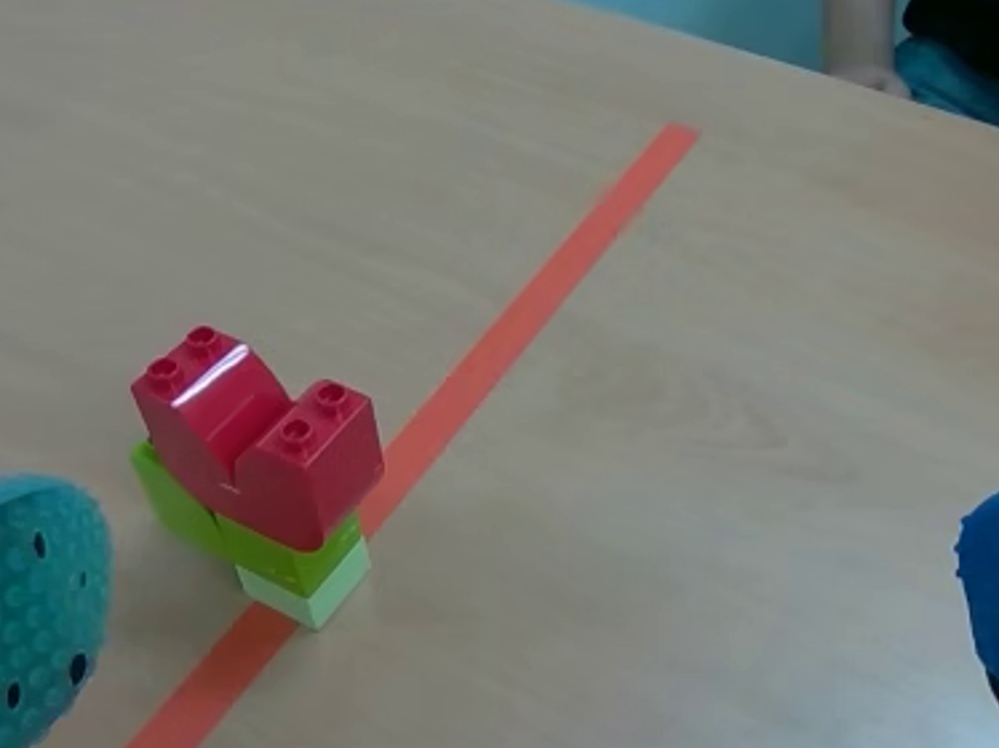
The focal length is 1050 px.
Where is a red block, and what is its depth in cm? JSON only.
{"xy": [271, 463], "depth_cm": 29.2}
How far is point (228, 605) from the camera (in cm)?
36.8
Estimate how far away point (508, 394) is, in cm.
44.0
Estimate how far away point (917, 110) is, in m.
0.598
